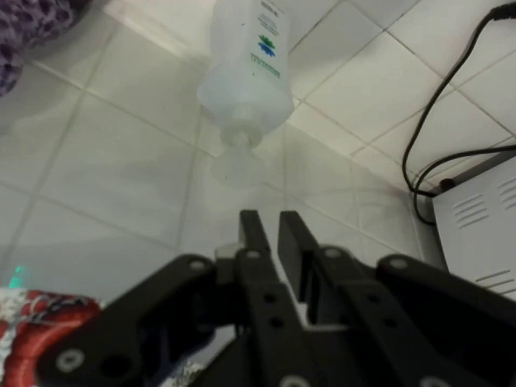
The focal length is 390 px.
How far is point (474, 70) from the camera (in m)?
0.399
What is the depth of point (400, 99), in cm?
43.8
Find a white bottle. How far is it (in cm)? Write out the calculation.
Position in the image: (245, 94)
Endpoints: (198, 95), (290, 91)
Span in pixels = √((290 − 198)² + (95 − 91)²) = 92 px
True span ≈ 6.9 cm
Distance from the camera = focal length × true span ÷ span in pixels = 390 × 6.9 ÷ 92 = 29.2 cm
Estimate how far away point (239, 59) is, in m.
0.280
